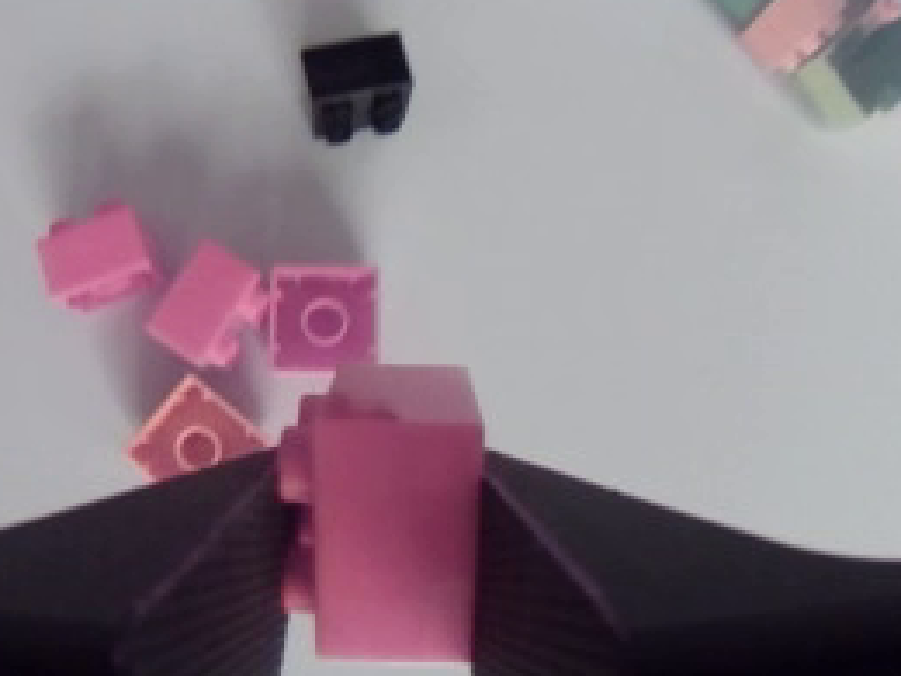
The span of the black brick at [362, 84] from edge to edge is 0.031 m.
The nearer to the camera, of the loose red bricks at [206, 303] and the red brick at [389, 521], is the red brick.
